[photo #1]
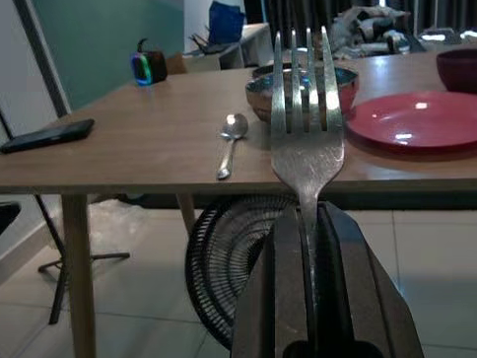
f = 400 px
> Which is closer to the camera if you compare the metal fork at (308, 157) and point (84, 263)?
the metal fork at (308, 157)
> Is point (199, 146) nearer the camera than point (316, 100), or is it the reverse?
point (316, 100)
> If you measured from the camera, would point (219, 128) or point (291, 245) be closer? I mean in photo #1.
point (291, 245)
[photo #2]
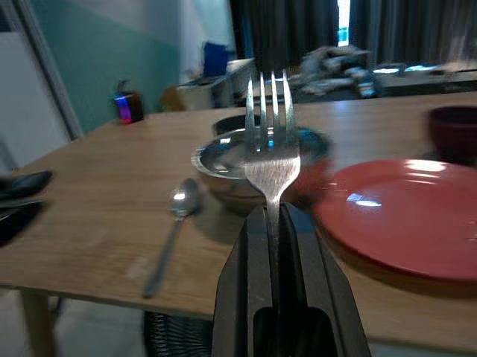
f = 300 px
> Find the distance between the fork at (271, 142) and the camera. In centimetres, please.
13.7 cm
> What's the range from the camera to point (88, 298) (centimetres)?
26.5 cm
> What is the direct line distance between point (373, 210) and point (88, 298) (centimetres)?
27.6 cm
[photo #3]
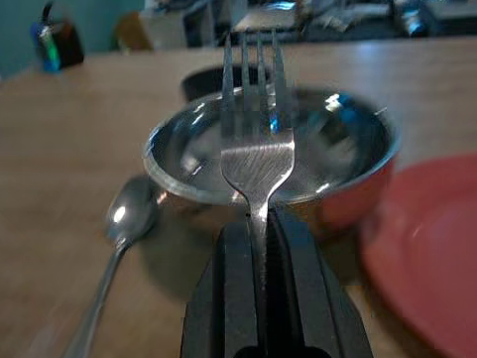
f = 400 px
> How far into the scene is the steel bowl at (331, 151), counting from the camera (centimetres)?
28.8 cm
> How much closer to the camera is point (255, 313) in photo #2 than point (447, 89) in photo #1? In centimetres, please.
55.5 cm
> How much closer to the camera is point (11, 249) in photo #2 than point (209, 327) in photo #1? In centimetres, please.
33.4 cm
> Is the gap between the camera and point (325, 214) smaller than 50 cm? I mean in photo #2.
yes
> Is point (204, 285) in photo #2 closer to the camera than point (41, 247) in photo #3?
yes
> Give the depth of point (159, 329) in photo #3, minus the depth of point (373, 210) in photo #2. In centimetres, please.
-7.5 cm
